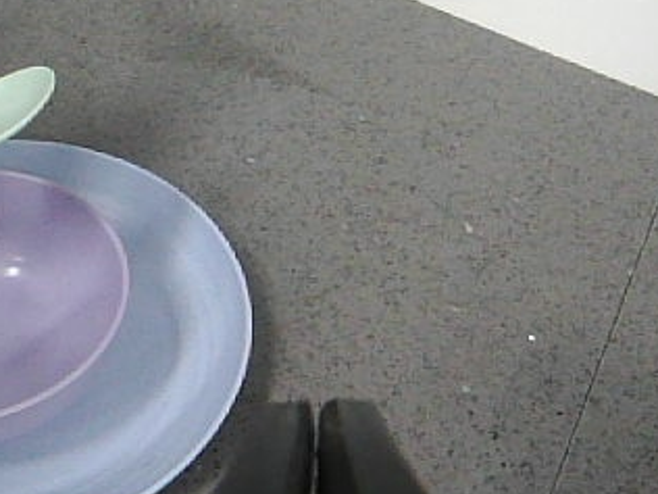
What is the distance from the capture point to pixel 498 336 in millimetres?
515

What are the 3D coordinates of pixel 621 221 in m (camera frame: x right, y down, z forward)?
(0.165, -0.014, 0.587)

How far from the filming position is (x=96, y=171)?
1.694ft

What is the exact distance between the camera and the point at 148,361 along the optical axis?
466mm

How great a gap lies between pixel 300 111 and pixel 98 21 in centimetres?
14.4

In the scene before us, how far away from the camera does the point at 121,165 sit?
514 mm

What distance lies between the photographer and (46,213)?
46.5cm

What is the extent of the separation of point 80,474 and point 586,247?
0.297m

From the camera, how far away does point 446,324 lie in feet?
1.696

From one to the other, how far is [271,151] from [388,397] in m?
0.174

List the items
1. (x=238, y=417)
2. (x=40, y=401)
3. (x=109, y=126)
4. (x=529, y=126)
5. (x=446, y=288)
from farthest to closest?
(x=529, y=126), (x=109, y=126), (x=446, y=288), (x=238, y=417), (x=40, y=401)

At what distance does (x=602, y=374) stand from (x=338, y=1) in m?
0.322

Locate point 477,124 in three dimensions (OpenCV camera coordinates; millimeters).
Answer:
(90, -75, 629)

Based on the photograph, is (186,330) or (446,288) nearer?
(186,330)

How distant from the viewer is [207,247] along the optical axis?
0.493m

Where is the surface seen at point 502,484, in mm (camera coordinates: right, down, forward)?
(76, 104, 457)

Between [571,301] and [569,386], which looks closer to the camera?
[569,386]

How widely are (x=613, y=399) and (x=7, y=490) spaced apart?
0.909 ft

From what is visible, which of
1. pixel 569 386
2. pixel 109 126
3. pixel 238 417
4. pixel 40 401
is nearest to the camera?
pixel 40 401

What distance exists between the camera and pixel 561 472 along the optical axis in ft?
1.532

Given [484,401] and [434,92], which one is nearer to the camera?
[484,401]

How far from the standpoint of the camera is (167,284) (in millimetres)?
492

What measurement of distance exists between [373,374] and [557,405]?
8.8cm
